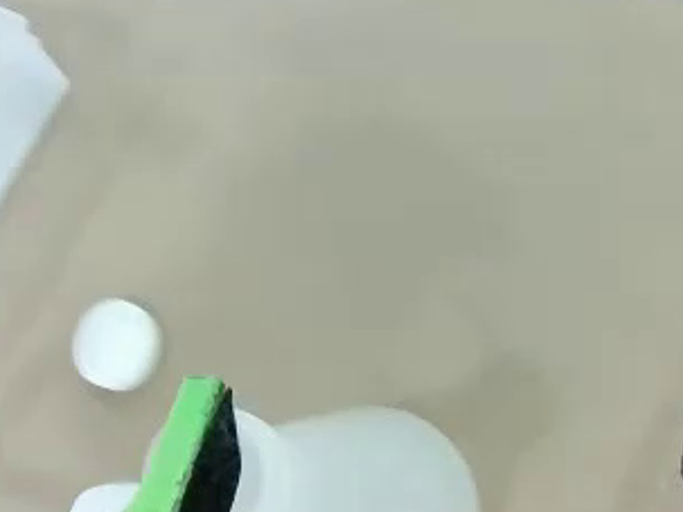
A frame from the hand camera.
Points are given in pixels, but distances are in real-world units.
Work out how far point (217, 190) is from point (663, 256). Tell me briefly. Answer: The real-world distance between point (217, 190) and point (663, 256) is approximately 0.268m.
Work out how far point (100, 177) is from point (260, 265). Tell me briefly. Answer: The real-world distance between point (100, 177) and point (260, 265) is approximately 0.150m.
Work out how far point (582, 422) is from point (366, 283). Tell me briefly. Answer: The real-world distance between point (582, 422) and point (366, 283) is approximately 0.138m.
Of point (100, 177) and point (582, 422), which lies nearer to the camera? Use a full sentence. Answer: Between point (100, 177) and point (582, 422), the lens is nearest to point (582, 422).
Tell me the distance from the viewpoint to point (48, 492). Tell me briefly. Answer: The distance from the camera to point (48, 492) is 0.477m.
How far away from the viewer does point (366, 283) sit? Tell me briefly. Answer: Point (366, 283) is at a depth of 0.442m.
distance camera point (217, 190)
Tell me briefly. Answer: Point (217, 190) lies at roughly 0.501m from the camera.
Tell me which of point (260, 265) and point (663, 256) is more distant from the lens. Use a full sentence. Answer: Of point (260, 265) and point (663, 256), the one farther from the camera is point (260, 265).
